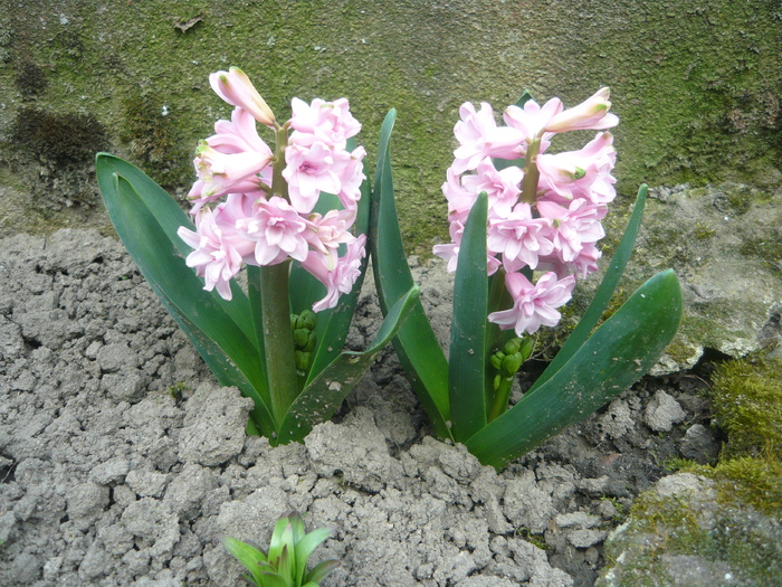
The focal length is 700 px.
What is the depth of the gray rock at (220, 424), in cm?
45.0
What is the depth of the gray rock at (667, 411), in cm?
50.3
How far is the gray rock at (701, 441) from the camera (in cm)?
48.2
